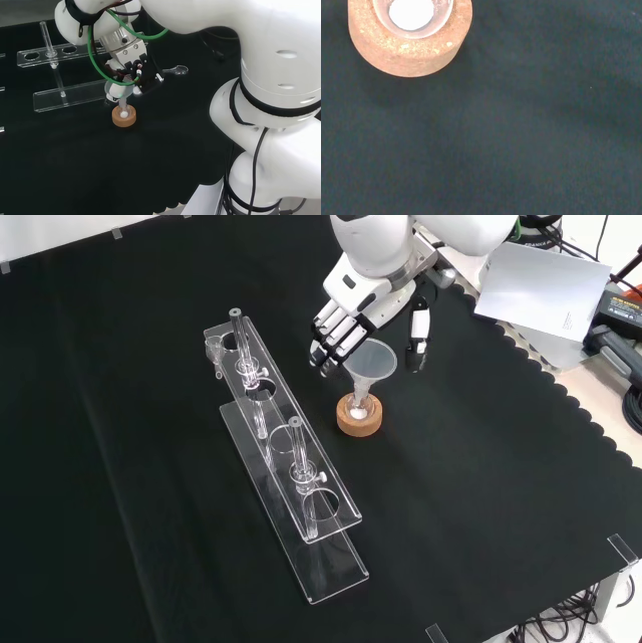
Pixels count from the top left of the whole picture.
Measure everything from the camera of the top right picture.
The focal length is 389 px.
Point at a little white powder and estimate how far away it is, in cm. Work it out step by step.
Pixel: (412, 13)
Edge pixels: (389, 17), (433, 7)
Size in pixels = √((433 − 389)² + (17 − 7)²) = 45 px
Actual size ≈ 2.8 cm
Depth = focal length × actual size / size in pixels = 389 × 2.8 / 45 = 24.2 cm
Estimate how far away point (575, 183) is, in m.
0.255
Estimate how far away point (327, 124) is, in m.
0.236
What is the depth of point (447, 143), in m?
0.248
